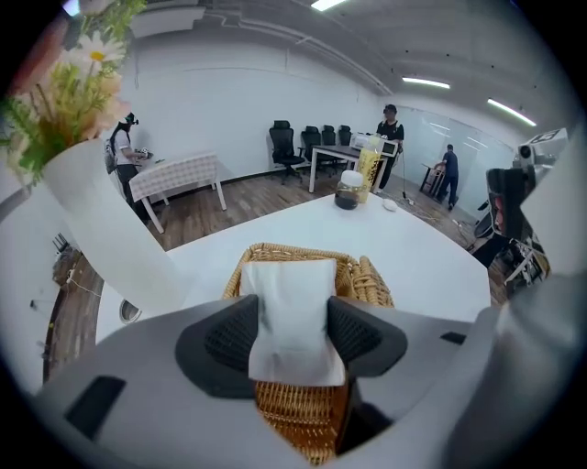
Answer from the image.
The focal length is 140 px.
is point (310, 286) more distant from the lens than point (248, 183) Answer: no
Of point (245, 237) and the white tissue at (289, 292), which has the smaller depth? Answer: the white tissue at (289, 292)
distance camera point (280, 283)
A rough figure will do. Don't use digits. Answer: ten centimetres
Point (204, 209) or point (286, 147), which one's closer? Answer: point (204, 209)
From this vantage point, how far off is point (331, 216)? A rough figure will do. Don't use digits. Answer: thirty-seven centimetres
